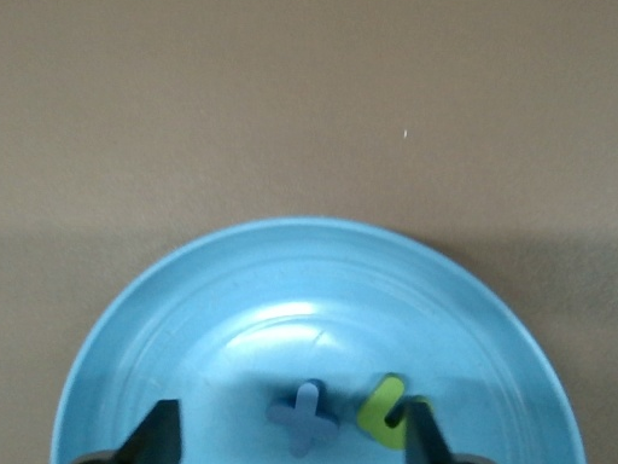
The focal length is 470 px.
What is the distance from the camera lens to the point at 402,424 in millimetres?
175

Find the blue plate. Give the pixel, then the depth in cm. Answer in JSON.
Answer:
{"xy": [233, 290], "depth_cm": 18.9}

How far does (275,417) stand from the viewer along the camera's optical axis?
18.3 centimetres

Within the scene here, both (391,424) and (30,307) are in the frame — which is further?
(30,307)

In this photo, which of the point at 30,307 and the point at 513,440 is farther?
the point at 30,307

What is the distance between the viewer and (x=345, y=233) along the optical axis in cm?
17.3

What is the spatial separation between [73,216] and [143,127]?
52 millimetres

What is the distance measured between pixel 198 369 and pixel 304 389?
0.152ft

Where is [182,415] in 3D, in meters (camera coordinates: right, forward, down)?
(-0.053, 0.194, 0.077)

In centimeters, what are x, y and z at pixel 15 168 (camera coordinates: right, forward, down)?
(-13.6, 22.1, -2.9)

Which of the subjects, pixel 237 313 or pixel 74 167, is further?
pixel 74 167

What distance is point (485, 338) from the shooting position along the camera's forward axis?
16.6 cm

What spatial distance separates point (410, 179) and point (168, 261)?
10.2 centimetres

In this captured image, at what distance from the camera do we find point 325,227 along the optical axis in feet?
0.57

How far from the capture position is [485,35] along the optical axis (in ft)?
0.63

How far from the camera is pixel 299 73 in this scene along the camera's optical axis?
0.666 feet

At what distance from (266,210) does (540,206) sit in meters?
0.11

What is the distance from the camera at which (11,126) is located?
222 mm
